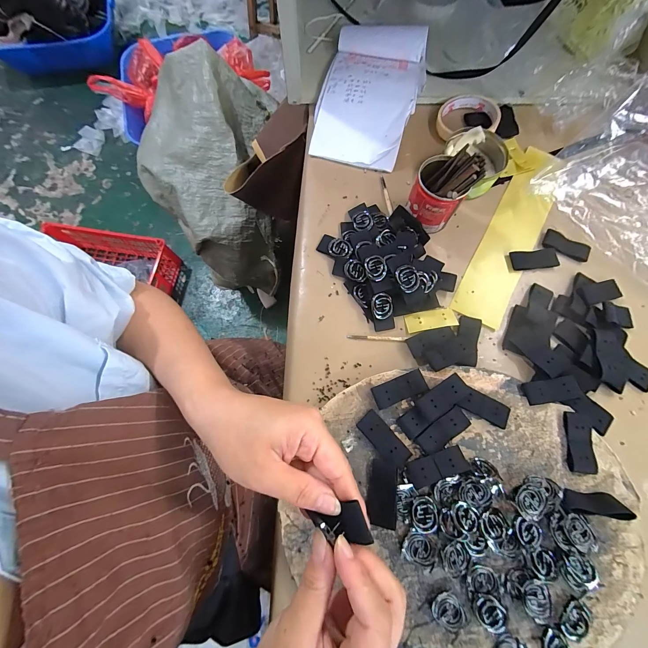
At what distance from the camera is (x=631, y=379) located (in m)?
0.34

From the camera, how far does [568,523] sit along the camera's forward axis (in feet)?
0.94

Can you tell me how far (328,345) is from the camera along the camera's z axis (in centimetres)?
35.7

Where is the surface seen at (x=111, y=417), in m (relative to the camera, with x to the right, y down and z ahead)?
(-0.151, 0.066, 0.204)

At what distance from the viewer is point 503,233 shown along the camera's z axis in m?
0.40

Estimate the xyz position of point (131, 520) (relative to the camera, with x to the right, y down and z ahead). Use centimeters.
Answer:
(-12.6, 12.9, 18.9)

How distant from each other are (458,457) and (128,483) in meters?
0.29

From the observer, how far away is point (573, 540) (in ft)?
0.93

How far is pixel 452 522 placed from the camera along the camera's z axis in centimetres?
28.8

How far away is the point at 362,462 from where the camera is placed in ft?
1.01

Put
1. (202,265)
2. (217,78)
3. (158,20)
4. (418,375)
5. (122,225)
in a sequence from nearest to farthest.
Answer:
(418,375) → (217,78) → (202,265) → (122,225) → (158,20)

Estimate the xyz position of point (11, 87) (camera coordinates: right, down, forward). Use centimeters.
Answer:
(-179.4, -135.9, 165.1)

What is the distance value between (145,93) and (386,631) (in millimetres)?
1811

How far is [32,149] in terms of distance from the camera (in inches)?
57.52

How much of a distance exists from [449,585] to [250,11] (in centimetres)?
211.0

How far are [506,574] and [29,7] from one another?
268.5 cm

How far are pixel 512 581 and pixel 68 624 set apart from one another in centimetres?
35.0

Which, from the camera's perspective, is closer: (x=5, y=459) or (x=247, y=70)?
(x=5, y=459)

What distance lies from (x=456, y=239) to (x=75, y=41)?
2175 millimetres

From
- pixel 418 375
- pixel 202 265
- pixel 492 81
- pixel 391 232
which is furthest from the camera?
pixel 202 265

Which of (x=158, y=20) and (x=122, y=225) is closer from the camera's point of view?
(x=122, y=225)

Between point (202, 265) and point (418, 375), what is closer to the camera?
point (418, 375)

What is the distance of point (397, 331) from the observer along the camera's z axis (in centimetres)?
36.2
